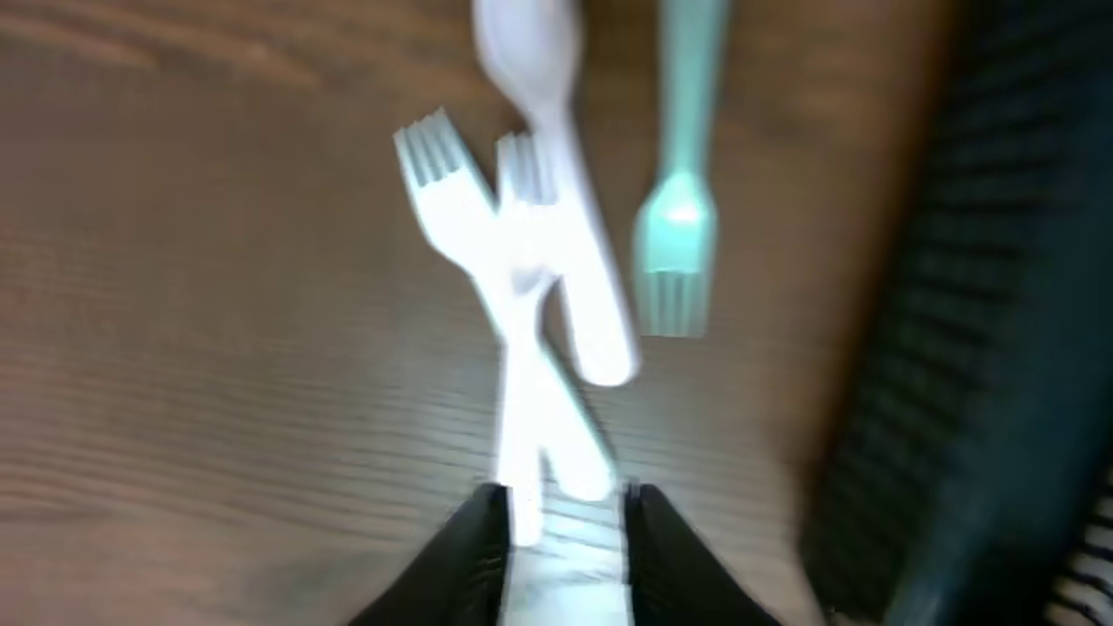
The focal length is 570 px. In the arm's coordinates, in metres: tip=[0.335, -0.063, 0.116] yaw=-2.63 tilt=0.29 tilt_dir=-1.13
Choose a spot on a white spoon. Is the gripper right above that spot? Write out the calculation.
White spoon: at (520, 42)
Going straight down, the gripper lands at: (549, 343)
Offset right in the picture: about -0.012 m
Offset up in the picture: about 0.110 m
Picture right, in the arm's axes = (cos(yaw), sin(yaw)) = (cos(-2.63), sin(-2.63)) = (-0.872, -0.490)
Picture up, in the arm's axes = (-sin(yaw), cos(yaw)) = (0.490, -0.872)
Move = offset right * picture right + offset up * picture up = -0.012 * (-0.872, -0.490) + 0.110 * (0.490, -0.872) = (0.064, -0.090) m
Target = tip + move = (0.335, -0.063) + (0.064, -0.090) = (0.399, -0.153) m
Length of the move = sqrt(0.064^2 + (-0.090)^2) = 0.110 m
Lined up (within 0.02 m)? 0.110 >= 0.02, so no
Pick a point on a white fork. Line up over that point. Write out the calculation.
White fork: at (520, 174)
Going straight down, the gripper lands at: (549, 343)
Offset right in the picture: about -0.011 m
Offset up in the picture: about 0.064 m
Picture right, in the arm's axes = (cos(yaw), sin(yaw)) = (cos(-2.63), sin(-2.63)) = (-0.872, -0.490)
Picture up, in the arm's axes = (-sin(yaw), cos(yaw)) = (0.490, -0.872)
Move = offset right * picture right + offset up * picture up = -0.011 * (-0.872, -0.490) + 0.064 * (0.490, -0.872) = (0.041, -0.050) m
Target = tip + move = (0.335, -0.063) + (0.041, -0.050) = (0.376, -0.113) m
Length of the move = sqrt(0.041^2 + (-0.050)^2) = 0.065 m
Lined up before the move (within 0.02 m)? 0.065 >= 0.02, so no
